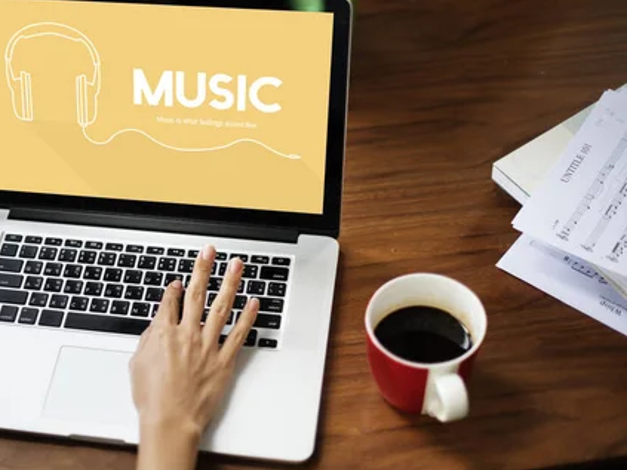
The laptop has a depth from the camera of 1.51 m.
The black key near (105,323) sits 1.45 m from the camera.
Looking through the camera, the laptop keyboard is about 1.48 m away.
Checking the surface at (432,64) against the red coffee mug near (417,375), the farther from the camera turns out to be the surface at (432,64).
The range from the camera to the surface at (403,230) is 1.52 m.
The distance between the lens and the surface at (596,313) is 1.44 m.
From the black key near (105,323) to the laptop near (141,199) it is 0.13 m.
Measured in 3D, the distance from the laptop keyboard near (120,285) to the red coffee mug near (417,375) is 0.29 m.
